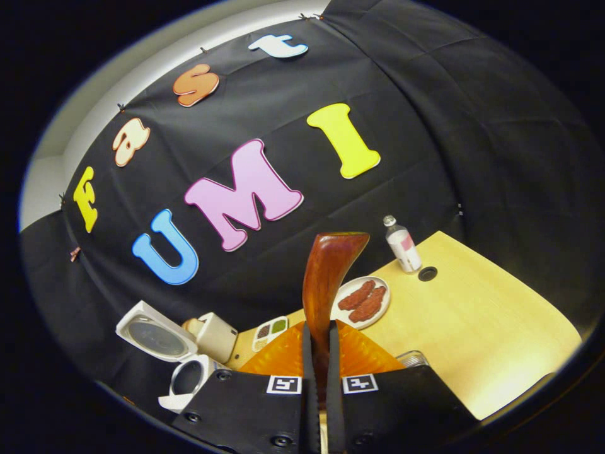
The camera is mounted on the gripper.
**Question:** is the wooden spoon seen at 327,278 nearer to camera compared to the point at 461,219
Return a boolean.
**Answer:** true

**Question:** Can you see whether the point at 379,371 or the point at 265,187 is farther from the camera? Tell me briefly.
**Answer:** The point at 265,187, by depth.

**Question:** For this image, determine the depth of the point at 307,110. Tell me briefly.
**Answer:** Roughly 59.1 cm from the viewpoint.

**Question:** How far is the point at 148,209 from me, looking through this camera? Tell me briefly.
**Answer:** I'd estimate 65.5 cm.

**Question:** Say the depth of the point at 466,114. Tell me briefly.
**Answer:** About 38.7 cm.

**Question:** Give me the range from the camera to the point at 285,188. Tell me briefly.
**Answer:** Somewhere near 65.7 cm.

